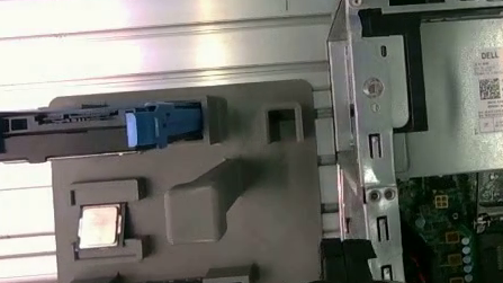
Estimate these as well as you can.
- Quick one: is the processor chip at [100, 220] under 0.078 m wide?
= yes
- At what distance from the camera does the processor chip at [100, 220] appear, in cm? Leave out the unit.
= 35.5
